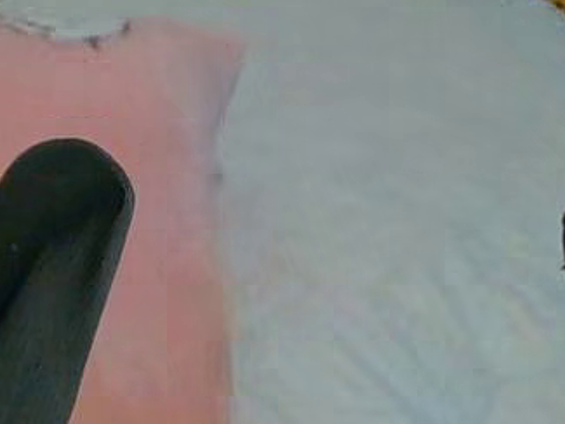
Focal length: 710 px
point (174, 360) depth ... 20.2 centimeters.
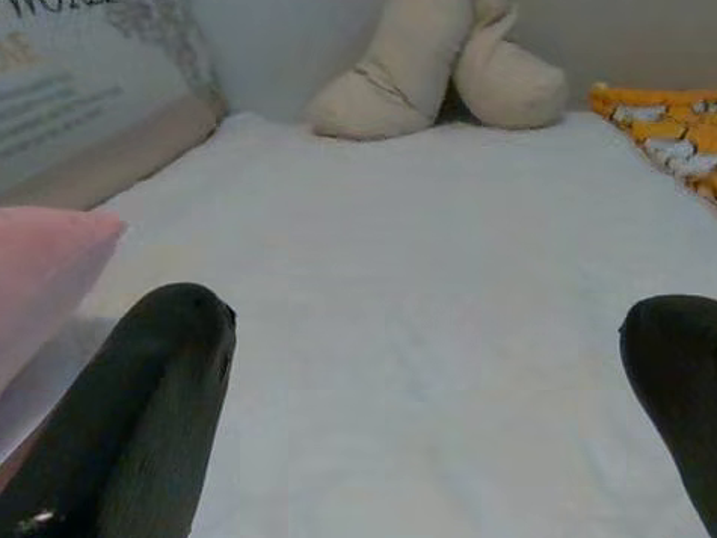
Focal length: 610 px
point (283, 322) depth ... 52.0 centimeters.
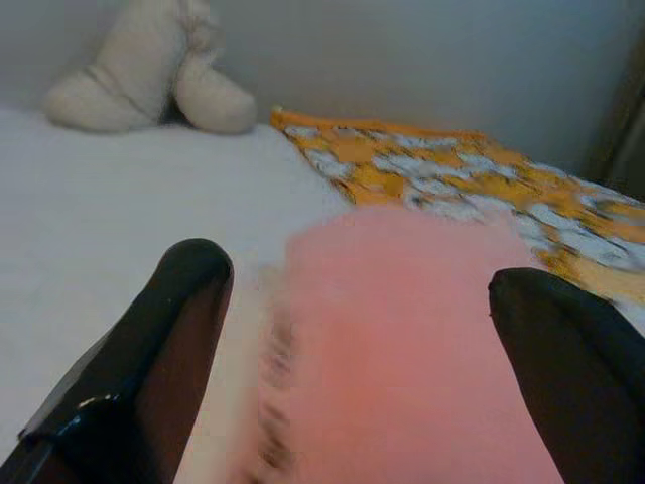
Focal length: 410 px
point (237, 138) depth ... 96.6 centimeters.
